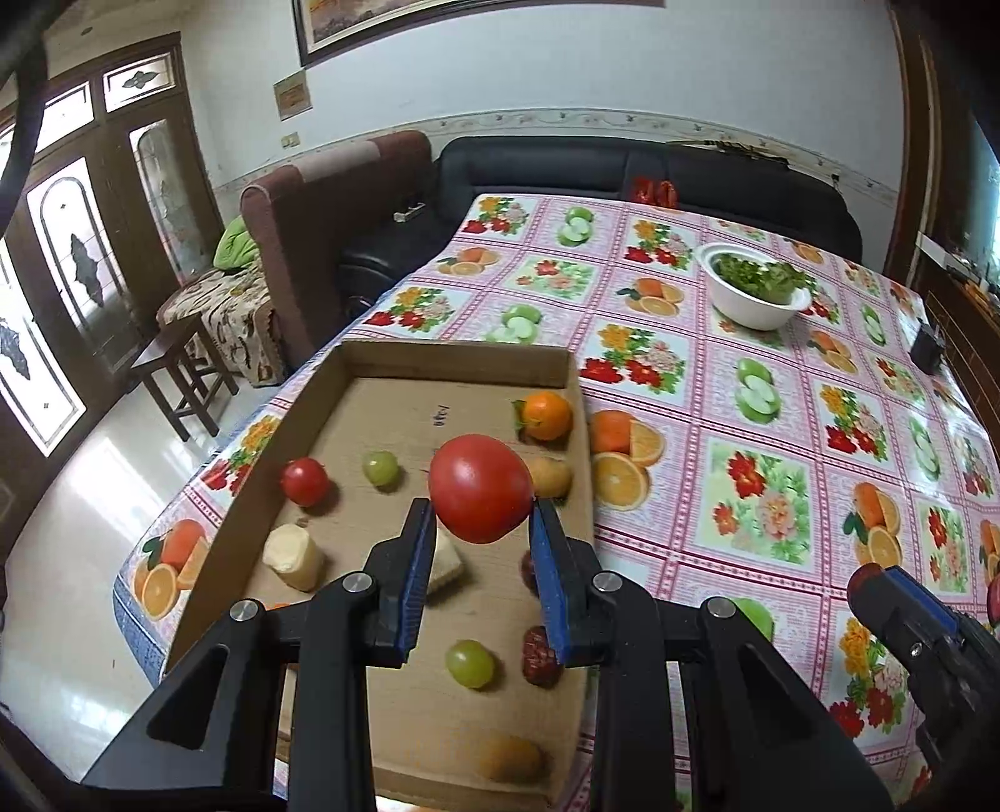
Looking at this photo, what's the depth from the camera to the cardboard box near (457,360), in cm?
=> 31.3 centimeters
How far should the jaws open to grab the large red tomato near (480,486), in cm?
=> 3.1 centimeters
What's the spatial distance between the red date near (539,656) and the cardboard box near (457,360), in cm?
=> 22.9 centimeters
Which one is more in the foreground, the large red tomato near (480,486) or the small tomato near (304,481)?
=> the large red tomato
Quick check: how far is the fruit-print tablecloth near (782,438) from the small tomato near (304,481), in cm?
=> 36.3 centimeters
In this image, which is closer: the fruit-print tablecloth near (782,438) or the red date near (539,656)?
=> the red date
